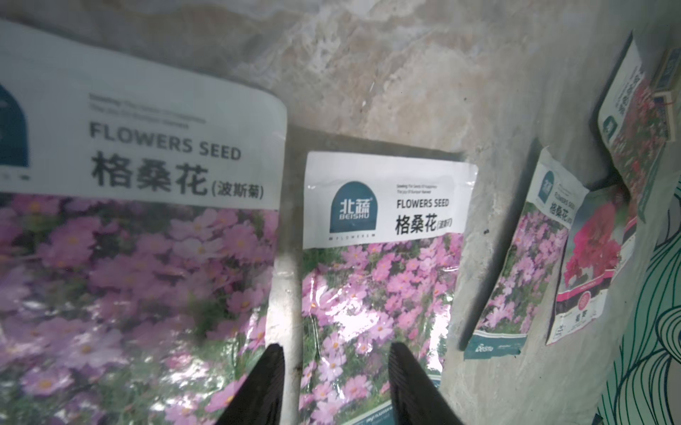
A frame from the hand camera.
What's the camera's distance to the surface at (383,365) in inches? No need to be exact. Answer in a sentence.
It's about 6 inches away.
Which is at less depth: the surface at (393,257) or the surface at (306,83)? Answer in a sentence.
The surface at (306,83) is closest.
How far does the camera sit from the surface at (291,185) in inches? No need to be exact. Tell me briefly.
About 4 inches.
How far is the surface at (270,125) from me, looking through this camera in inches? No need to be exact. Tell me briefly.
Roughly 4 inches from the viewpoint.
How far into the scene is the surface at (122,286), counting from the camera in inches? No need to be exact. Tell me briefly.
Maybe 3 inches.
In three-dimensional space, how far apart are the surface at (383,365) and the surface at (310,202) in inches? No need to be exact. Answer in a sentence.
They're about 4 inches apart.
What distance separates the surface at (310,202) from the camera in inches? No need to be exact. Tell me briefly.
4 inches from the camera.
In three-dimensional space, how far apart are the surface at (270,125) and the surface at (291,185) in inches? No need to be exact. Answer in a sentence.
My estimate is 1 inch.
